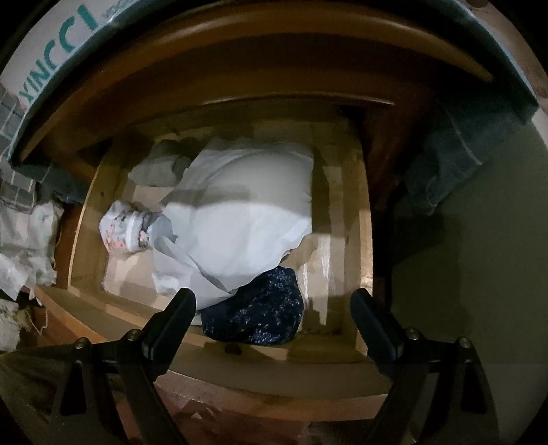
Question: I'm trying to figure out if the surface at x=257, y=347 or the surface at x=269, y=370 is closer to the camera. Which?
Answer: The surface at x=269, y=370.

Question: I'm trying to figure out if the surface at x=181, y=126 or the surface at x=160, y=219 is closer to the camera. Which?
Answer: The surface at x=160, y=219.

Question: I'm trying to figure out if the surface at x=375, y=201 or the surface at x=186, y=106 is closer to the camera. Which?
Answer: The surface at x=186, y=106.

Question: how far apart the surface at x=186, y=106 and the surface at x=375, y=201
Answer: Around 229 millimetres.

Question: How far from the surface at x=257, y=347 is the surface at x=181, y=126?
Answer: Around 331 millimetres.

